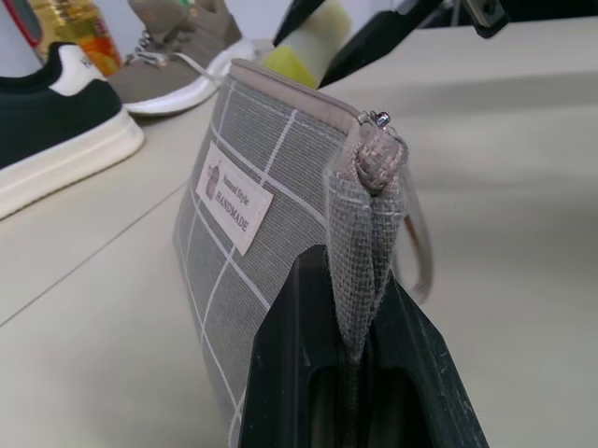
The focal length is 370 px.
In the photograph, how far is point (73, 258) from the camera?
0.25 metres

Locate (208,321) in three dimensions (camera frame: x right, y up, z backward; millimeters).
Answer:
(-38, -40, -158)

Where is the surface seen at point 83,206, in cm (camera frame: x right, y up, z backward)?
(-17.9, 1.8, -30.5)

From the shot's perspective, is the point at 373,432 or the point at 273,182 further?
the point at 273,182

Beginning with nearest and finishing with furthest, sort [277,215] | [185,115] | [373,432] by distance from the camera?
[373,432]
[277,215]
[185,115]

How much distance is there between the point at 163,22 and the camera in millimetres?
443

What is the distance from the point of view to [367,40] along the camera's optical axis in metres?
0.19

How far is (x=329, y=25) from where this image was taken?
7.23 inches

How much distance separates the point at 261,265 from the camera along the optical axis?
0.422ft

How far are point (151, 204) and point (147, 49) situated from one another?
0.27 m

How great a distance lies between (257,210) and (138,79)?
37.4 cm

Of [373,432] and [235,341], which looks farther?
[235,341]

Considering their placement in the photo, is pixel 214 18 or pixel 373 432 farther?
pixel 214 18

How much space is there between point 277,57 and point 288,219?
0.09 metres

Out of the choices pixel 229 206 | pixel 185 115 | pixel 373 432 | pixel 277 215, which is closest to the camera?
pixel 373 432

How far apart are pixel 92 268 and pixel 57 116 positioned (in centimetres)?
16.7

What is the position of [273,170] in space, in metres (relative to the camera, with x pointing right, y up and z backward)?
(-0.009, 0.020, -0.127)

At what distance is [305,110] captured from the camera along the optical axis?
0.12 metres

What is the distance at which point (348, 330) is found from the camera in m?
0.06

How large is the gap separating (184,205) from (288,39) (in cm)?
10.8

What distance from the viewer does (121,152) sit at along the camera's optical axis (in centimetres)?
36.0

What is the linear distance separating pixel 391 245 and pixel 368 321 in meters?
0.01

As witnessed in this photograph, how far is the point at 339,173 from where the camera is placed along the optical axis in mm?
64
